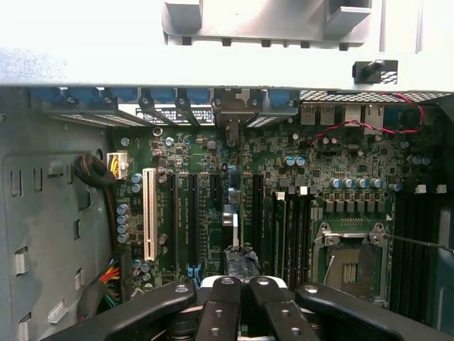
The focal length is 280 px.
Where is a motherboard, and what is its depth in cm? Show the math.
Location: (303, 202)
Endpoints: (117, 212), (394, 211)
Apparent size = sqrt((394 - 117)**2 + (212 - 211)**2) = 277 px
True size ~ 27.2 cm
Distance = focal length * true size / apparent size = 280 * 27.2 / 277 = 27.5 cm
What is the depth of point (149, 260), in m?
0.261
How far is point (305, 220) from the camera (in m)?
0.273
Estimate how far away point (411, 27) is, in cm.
28.3
